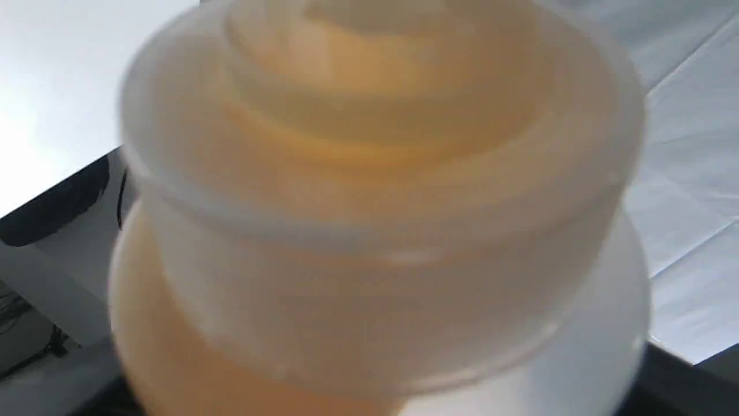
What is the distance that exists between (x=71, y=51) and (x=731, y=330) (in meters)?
0.84

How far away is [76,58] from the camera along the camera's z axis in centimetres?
35.5

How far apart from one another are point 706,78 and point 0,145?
74.5 cm

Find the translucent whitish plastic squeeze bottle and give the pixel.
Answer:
(374, 231)

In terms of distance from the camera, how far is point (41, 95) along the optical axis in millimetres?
350

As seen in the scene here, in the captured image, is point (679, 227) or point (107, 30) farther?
point (679, 227)

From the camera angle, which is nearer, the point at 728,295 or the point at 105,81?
the point at 105,81

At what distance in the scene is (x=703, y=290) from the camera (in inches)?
28.63

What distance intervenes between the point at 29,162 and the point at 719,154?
2.531ft

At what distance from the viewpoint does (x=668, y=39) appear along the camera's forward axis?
0.65 metres

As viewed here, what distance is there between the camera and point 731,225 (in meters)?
0.70

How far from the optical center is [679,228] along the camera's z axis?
710mm

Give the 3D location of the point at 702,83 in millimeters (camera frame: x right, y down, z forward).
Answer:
(418, -141, 652)

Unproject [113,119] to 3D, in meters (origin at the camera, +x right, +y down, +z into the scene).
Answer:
(-0.212, -0.063, 0.431)

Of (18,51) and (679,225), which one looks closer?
(18,51)

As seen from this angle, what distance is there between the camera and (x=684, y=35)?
2.117 feet

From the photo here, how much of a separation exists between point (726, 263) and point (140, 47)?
769 millimetres

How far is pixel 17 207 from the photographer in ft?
1.30
